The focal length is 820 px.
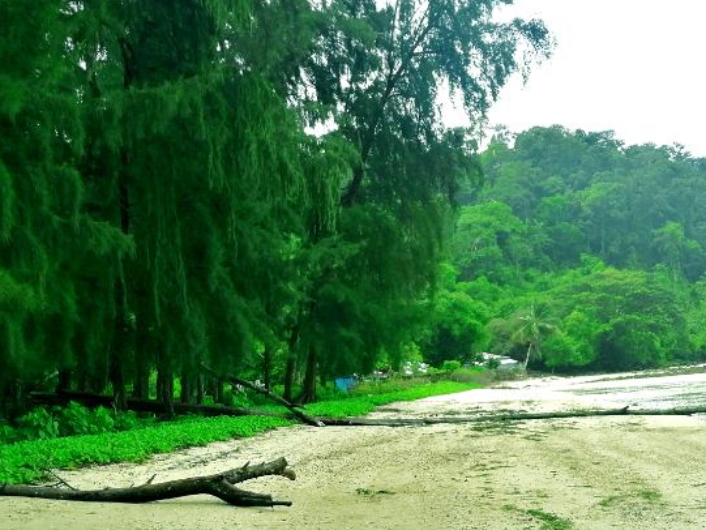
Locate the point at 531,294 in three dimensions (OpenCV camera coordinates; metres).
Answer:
(17.30, 2.84, 78.19)

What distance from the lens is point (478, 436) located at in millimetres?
14503

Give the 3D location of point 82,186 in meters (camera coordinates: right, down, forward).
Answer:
(-4.04, -1.17, 12.60)

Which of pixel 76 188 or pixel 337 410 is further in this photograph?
pixel 337 410

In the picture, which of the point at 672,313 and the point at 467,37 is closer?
the point at 467,37

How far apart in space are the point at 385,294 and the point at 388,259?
1062 mm

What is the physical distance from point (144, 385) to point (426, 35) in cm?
1266

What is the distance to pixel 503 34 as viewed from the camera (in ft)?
76.4

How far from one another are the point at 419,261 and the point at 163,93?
472 inches

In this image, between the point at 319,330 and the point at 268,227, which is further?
the point at 319,330

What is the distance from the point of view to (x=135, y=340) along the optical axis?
15.4 metres

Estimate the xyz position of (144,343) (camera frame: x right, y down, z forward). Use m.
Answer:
(-3.88, 1.48, 15.40)

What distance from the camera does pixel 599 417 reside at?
1878 centimetres

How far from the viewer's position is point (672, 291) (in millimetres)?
72250

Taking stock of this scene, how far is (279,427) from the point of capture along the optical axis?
649 inches

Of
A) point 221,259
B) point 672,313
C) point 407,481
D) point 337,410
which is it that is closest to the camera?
point 407,481

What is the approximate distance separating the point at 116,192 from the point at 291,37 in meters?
5.82

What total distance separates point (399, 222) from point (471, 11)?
6256 mm

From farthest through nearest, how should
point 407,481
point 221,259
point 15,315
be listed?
point 221,259 → point 15,315 → point 407,481

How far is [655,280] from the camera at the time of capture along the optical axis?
74730 mm

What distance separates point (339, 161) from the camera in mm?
18529

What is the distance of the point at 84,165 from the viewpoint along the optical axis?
47.0 ft

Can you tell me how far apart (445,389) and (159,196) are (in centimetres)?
2721
